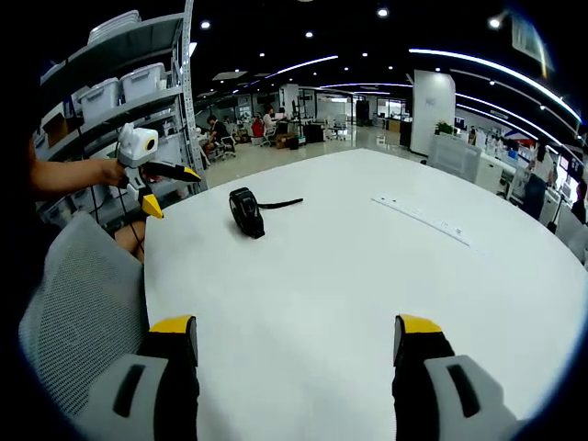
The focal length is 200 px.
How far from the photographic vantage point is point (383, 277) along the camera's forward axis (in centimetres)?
28.1

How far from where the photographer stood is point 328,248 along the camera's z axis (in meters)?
0.351

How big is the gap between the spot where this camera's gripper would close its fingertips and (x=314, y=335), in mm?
114

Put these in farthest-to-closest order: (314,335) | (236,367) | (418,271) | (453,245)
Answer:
1. (453,245)
2. (418,271)
3. (314,335)
4. (236,367)

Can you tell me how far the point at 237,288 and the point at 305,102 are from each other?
6.533m

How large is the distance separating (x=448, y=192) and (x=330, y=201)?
1.568 feet

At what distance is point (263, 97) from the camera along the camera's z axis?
525.9cm

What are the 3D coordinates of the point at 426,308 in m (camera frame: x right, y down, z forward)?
(0.189, 0.119, 0.220)

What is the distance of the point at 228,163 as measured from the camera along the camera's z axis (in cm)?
389.5

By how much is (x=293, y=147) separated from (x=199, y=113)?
333.1 cm

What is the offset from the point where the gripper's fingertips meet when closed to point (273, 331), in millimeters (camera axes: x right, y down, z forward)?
(-35, 71, 95)

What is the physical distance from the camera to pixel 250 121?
202.52 inches

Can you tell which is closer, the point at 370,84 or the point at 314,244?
the point at 314,244

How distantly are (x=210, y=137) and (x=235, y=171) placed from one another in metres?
1.313

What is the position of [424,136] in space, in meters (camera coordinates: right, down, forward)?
(3.501, -2.485, 4.075)

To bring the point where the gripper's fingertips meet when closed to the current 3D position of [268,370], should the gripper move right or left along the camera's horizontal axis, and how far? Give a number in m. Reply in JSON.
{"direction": "left", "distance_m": 0.037}

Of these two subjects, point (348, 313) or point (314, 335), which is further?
point (348, 313)

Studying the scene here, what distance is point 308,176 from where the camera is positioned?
26.52 inches

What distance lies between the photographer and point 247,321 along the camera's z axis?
0.765 ft

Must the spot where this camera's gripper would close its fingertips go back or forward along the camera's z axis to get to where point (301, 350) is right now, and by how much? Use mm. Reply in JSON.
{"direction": "forward", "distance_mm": 71}

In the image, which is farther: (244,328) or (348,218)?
(348,218)

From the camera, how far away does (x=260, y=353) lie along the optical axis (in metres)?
0.194

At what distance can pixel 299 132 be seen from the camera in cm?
473.6

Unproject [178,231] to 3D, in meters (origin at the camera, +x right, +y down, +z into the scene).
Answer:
(-0.301, 0.013, 0.426)

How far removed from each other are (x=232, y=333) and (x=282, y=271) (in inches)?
5.10

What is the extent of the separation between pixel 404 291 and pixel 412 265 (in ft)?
0.217

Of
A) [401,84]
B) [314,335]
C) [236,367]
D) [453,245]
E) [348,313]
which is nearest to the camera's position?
[236,367]
